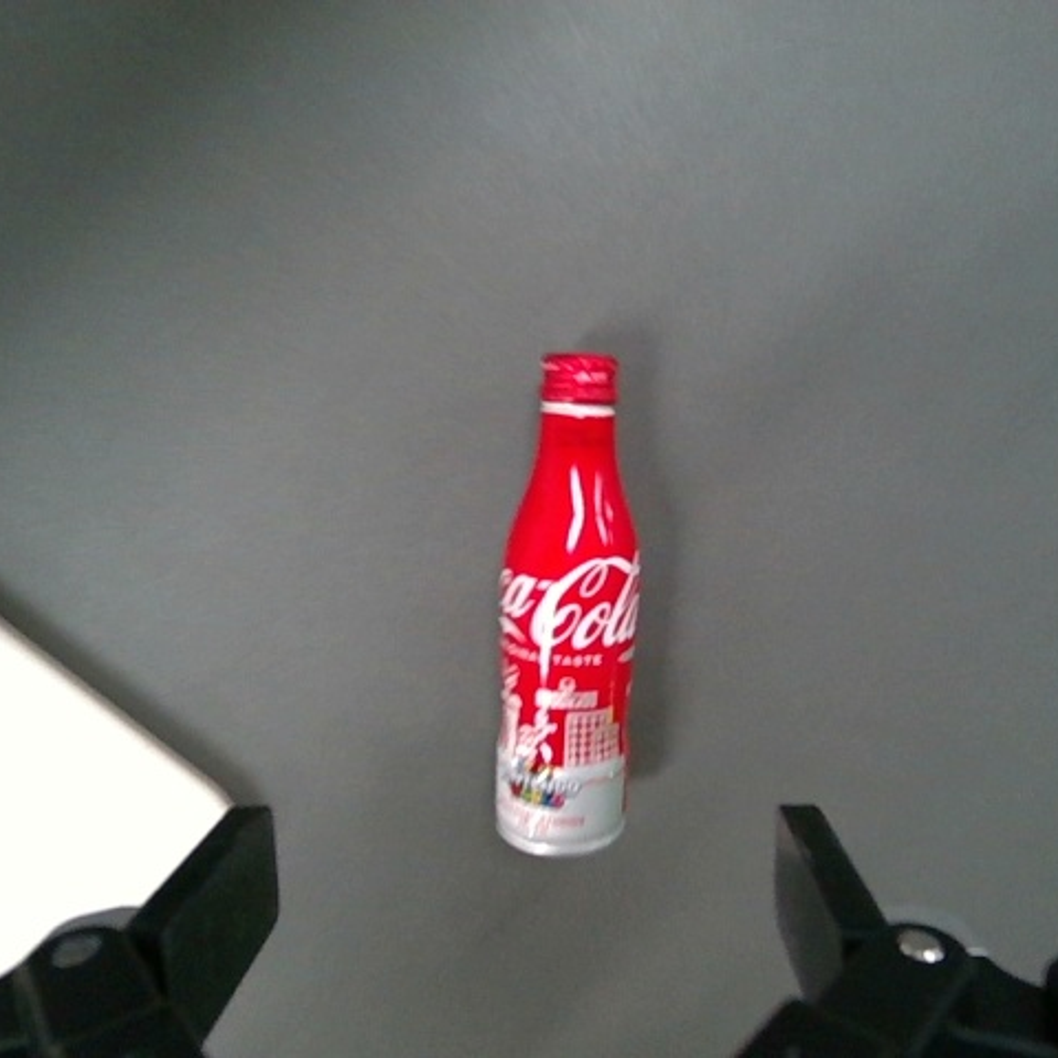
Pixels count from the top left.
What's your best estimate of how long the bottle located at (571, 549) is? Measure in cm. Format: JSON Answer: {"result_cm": 18.2}
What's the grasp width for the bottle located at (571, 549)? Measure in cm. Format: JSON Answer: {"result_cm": 4.8}
